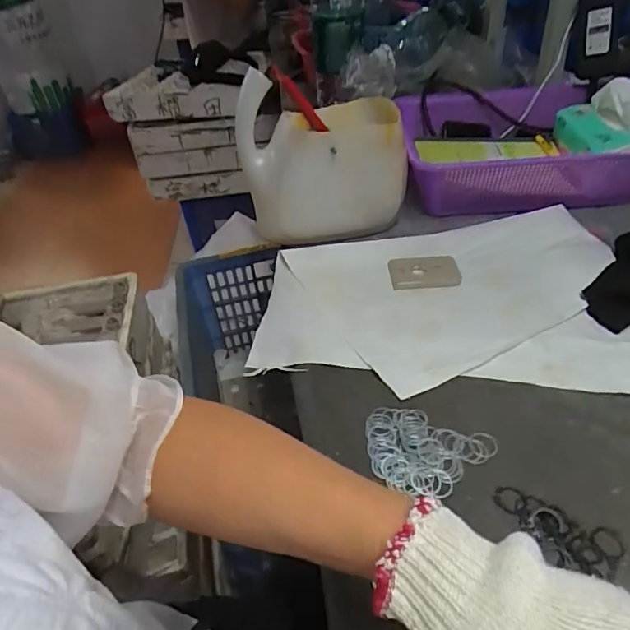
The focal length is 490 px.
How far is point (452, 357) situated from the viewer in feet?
1.503

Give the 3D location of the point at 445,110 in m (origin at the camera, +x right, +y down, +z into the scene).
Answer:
(0.198, -0.311, 0.741)

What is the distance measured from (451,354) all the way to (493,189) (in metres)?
0.270

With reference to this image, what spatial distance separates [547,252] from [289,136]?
325 millimetres

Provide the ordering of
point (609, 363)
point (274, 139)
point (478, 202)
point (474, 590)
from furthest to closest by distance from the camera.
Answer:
point (478, 202), point (274, 139), point (609, 363), point (474, 590)

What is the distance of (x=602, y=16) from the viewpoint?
659 millimetres

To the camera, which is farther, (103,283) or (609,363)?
(103,283)

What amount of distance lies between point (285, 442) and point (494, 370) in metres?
0.243

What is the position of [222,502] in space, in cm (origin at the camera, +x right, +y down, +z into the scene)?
(-5.1, 10.4, 26.8)

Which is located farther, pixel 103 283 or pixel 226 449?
pixel 103 283

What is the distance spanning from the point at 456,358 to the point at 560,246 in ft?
0.726

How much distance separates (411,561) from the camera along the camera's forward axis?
0.703 ft

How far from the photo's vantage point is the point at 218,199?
5.448 ft

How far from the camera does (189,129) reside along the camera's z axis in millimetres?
1553

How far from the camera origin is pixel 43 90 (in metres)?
2.400

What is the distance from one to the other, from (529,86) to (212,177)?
3.679 ft

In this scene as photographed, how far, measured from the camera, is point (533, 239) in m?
0.582

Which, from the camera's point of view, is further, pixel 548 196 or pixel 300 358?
pixel 548 196

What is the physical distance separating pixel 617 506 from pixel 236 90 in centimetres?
144.1

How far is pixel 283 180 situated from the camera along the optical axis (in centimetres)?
59.3

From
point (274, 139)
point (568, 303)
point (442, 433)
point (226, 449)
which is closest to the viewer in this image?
point (226, 449)

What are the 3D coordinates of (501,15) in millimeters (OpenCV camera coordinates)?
(350, -564, 916)

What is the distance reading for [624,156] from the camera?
1.870 ft
